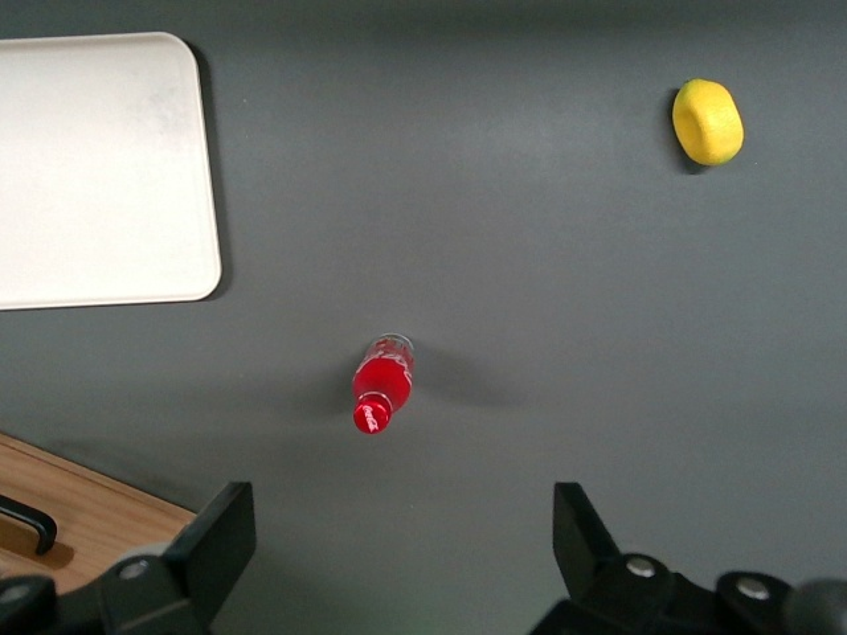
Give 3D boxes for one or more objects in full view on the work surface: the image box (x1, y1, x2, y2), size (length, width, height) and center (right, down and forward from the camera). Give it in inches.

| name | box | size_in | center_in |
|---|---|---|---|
| red soda bottle | [352, 333, 414, 434] | [1.8, 1.6, 7.1] | [-1.3, 2.0, 18.8] |
| yellow lemon | [672, 78, 744, 165] | [3.2, 2.0, 2.1] | [10.6, -7.4, 19.4] |

